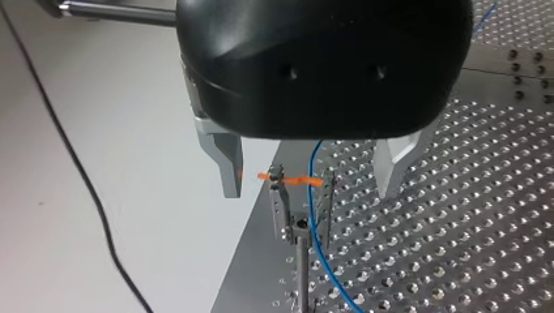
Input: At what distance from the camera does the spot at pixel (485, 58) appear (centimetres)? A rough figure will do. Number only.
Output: 53
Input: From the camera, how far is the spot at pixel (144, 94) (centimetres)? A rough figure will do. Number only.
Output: 160
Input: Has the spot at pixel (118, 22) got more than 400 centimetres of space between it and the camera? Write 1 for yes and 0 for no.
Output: 0
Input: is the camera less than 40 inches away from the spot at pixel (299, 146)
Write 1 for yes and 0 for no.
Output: 1
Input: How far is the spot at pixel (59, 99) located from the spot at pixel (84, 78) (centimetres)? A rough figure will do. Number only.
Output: 15
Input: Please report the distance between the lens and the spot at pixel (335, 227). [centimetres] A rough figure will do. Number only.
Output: 37
